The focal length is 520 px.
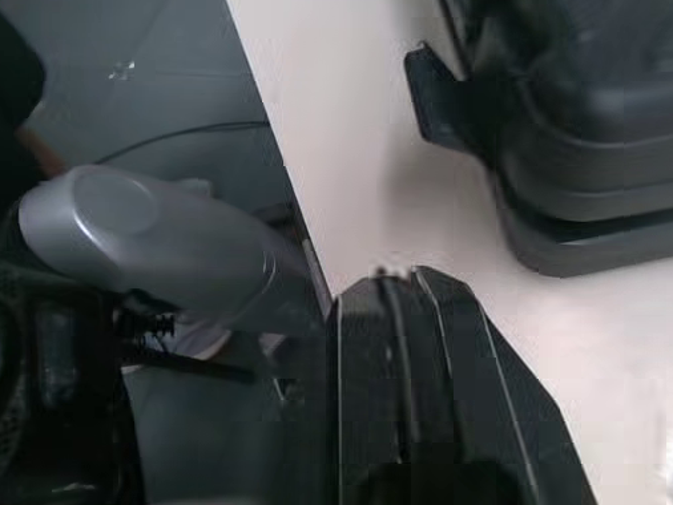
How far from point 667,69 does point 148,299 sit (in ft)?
1.228

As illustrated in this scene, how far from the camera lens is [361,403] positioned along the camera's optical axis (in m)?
0.061

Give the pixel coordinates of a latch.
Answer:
(438,106)

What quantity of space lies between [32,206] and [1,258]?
39mm

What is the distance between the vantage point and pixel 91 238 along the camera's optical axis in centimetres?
34.7

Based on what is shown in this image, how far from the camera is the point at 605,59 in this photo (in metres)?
0.080

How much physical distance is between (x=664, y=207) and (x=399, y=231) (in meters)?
0.066

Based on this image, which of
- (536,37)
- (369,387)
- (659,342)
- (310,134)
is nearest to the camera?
(369,387)

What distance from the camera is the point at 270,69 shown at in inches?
8.04

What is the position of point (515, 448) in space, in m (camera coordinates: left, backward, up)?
(-0.020, -0.058, -0.022)

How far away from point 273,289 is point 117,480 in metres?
0.216

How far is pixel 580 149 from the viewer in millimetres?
85

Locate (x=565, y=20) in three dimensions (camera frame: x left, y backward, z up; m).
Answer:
(-0.039, -0.085, 0.040)

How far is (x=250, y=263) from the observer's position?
1.509ft

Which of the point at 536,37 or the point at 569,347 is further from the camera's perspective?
the point at 569,347

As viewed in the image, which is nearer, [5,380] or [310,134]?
[310,134]

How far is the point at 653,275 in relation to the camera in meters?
0.123

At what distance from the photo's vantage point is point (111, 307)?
1.194 feet
